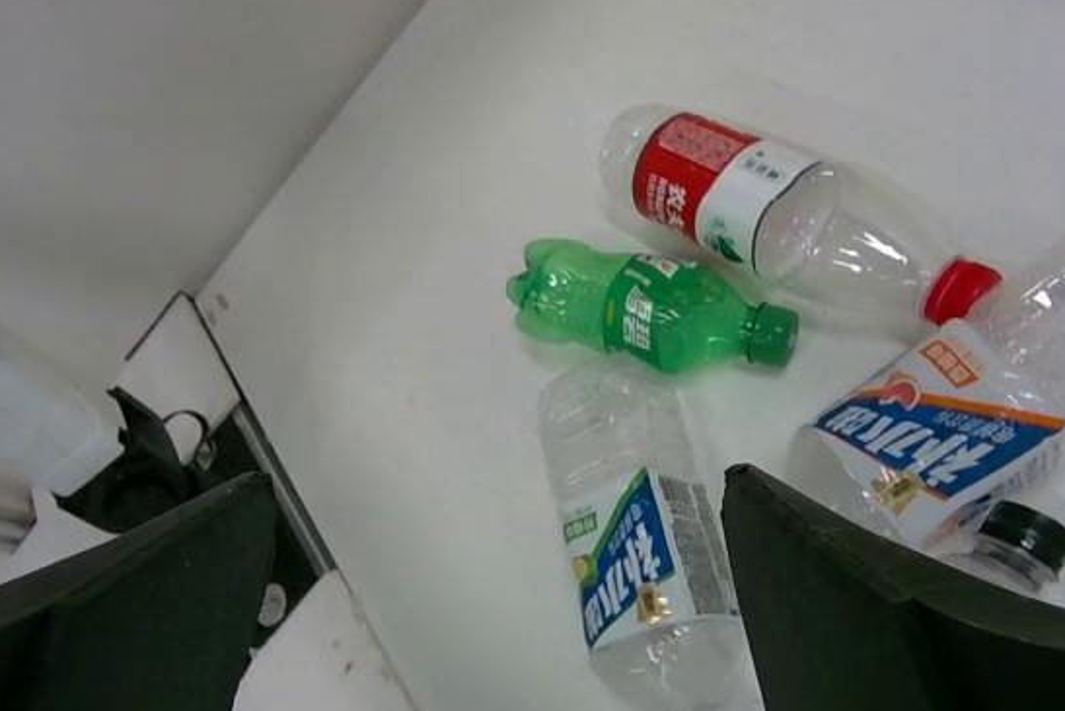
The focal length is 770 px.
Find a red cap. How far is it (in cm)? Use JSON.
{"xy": [964, 281], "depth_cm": 32.5}
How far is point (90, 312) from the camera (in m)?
0.741
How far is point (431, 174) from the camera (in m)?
0.622
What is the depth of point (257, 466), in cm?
61.0
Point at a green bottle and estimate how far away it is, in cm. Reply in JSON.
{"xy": [662, 310], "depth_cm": 39.5}
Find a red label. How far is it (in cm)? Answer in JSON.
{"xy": [692, 147], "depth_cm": 40.8}
